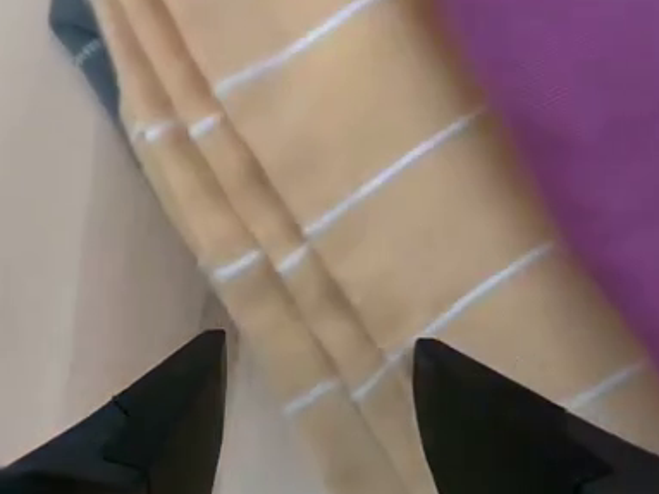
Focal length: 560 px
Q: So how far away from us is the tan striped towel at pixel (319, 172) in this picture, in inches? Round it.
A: That's 5 inches.
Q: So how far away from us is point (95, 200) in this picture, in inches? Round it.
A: That's 5 inches.
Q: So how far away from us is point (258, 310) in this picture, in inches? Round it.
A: That's 5 inches.
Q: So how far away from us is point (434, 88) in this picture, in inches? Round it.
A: That's 5 inches.
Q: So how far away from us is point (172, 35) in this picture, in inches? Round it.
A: That's 5 inches.
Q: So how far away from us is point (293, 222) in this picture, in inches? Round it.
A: That's 5 inches.
